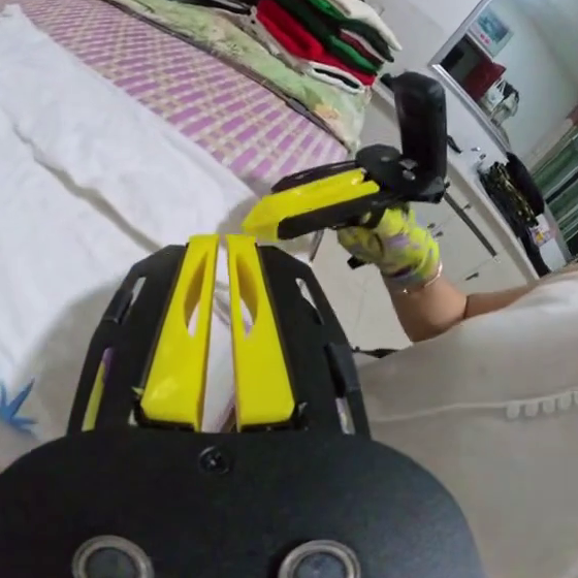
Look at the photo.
more distant of the spot at [277, 358] / the spot at [270, 87] ... spot at [270, 87]
measured distance the spot at [355, 57] to the spot at [413, 175] (centimeters) ... 67.9
the spot at [49, 390] observed depth (centimeters) ... 15.2
range to the spot at [413, 175] (centimeters) ... 23.3
range the spot at [335, 63] to the spot at [270, 87] (centimeters) ... 21.8
